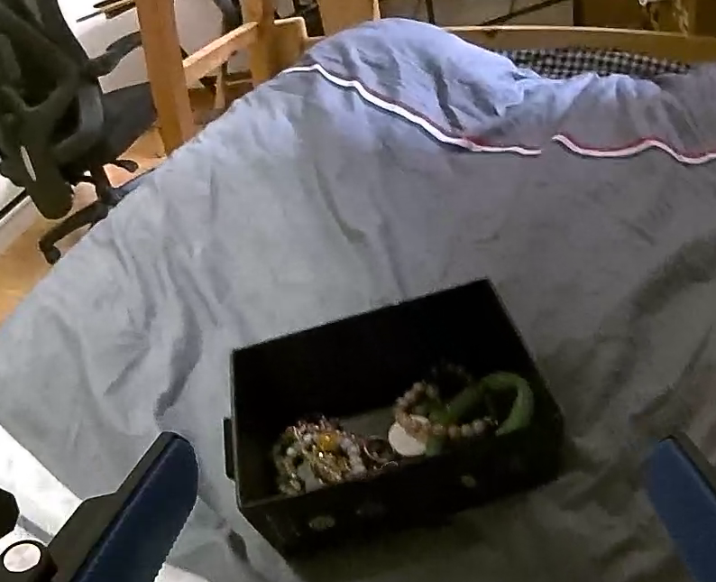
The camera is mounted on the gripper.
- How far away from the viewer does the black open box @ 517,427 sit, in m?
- 0.281 meters
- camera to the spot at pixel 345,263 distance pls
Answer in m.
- 0.465 meters
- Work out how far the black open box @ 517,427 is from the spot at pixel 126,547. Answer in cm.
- 23.7 centimeters
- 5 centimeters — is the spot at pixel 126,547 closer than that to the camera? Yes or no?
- no
